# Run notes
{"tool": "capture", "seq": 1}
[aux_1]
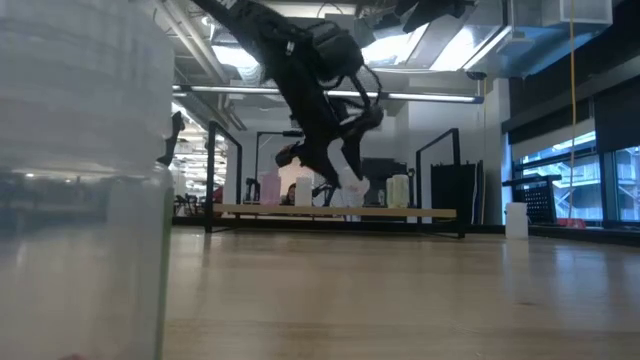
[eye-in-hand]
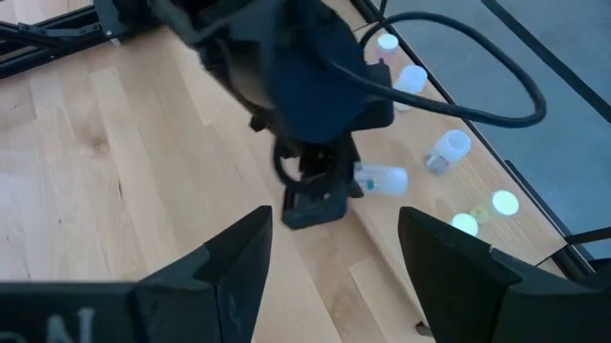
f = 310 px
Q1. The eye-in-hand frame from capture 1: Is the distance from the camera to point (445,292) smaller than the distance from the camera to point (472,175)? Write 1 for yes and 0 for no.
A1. 1

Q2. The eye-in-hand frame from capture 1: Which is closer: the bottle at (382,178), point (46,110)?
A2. The bottle at (382,178)

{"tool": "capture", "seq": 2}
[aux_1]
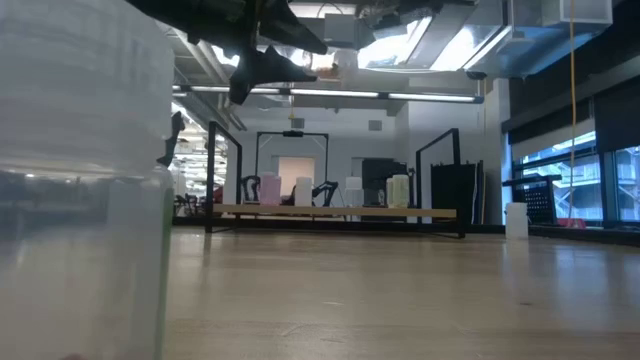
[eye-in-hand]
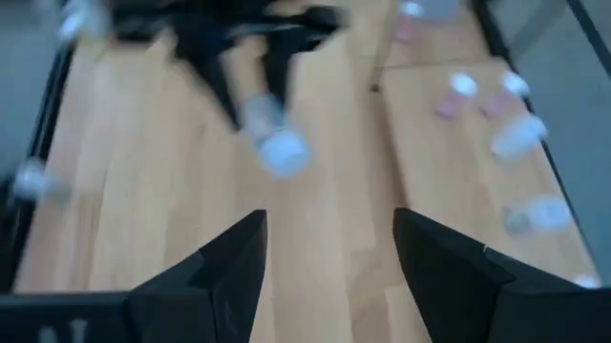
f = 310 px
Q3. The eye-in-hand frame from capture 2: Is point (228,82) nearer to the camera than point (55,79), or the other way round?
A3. Point (228,82)

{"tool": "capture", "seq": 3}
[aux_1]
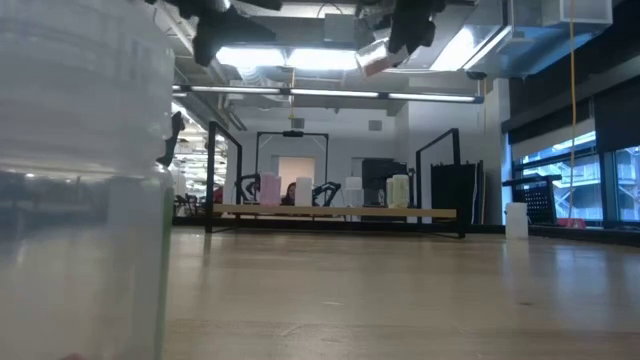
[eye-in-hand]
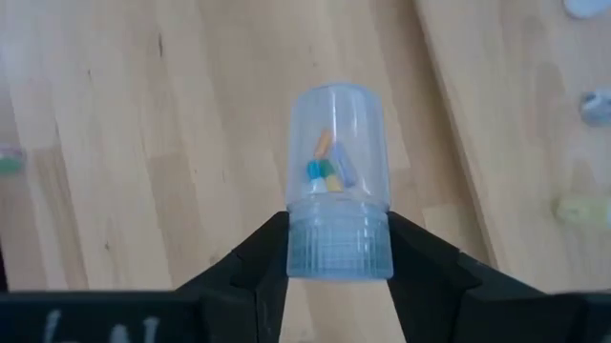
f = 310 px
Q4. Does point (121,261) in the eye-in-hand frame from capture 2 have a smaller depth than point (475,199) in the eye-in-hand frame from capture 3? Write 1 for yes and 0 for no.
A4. 0

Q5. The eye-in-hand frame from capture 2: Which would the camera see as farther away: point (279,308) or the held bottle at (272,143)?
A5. Point (279,308)

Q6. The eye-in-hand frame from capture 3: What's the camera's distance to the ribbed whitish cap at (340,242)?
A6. Approx. 8.8 cm

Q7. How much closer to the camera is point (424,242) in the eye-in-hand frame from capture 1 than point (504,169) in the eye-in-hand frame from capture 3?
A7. 19.2 cm

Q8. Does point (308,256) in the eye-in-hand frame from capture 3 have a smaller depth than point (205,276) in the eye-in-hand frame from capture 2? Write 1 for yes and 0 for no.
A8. 0

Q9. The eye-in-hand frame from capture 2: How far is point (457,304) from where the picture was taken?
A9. Approx. 7.2 cm

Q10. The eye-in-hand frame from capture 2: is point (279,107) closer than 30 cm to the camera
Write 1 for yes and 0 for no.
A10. 1

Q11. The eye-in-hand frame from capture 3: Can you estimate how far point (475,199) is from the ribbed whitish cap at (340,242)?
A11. Approx. 24.7 cm

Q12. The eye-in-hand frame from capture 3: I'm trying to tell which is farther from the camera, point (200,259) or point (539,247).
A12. Point (200,259)

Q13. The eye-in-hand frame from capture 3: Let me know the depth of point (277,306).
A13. Approx. 7.7 cm

